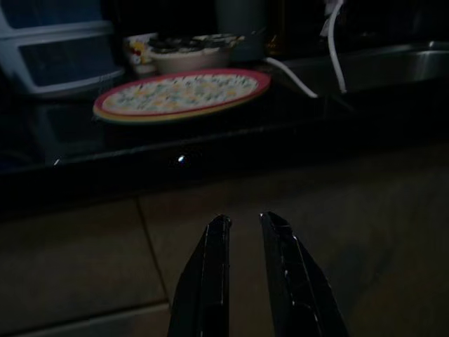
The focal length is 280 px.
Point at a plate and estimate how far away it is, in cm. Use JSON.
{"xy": [179, 92], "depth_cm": 37.4}
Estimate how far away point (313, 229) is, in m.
0.364
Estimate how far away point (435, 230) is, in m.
0.412
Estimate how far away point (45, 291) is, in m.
0.326
